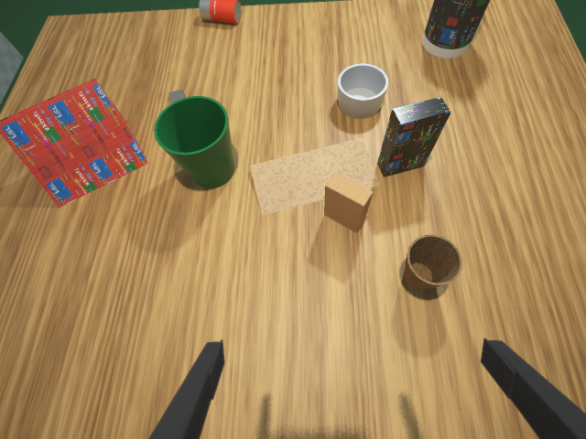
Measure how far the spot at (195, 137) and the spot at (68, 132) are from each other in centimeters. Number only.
15.6
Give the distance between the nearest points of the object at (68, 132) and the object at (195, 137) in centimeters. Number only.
6.3
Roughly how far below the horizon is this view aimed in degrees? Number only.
64
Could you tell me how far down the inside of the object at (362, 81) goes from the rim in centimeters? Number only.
3.6
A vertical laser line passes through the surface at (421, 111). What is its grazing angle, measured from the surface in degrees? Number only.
90
